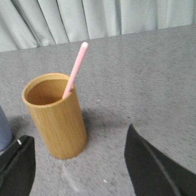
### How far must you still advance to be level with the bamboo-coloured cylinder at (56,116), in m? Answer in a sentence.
Looking down the gripper's axis, the fingertips are behind the bamboo-coloured cylinder at (56,116) by 0.160 metres.

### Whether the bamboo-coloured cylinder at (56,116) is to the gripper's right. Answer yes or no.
No

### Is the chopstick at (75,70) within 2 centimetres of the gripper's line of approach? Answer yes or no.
Yes

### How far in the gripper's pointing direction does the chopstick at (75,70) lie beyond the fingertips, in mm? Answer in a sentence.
Depth-wise, along the approach, the chopstick at (75,70) lies in front of the fingers by 154 millimetres.

